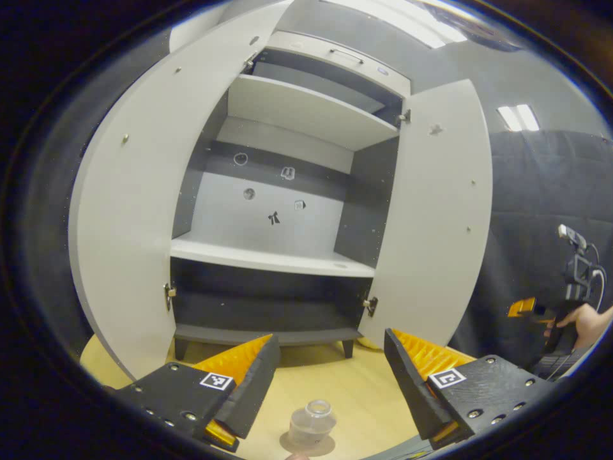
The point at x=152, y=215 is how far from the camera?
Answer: 22.6 centimetres
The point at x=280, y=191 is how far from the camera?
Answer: 66.4 centimetres
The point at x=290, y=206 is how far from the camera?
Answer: 68.3 centimetres
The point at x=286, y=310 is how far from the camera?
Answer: 57.2 centimetres
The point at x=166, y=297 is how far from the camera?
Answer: 29.5 centimetres
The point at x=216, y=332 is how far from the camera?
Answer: 38.6 centimetres
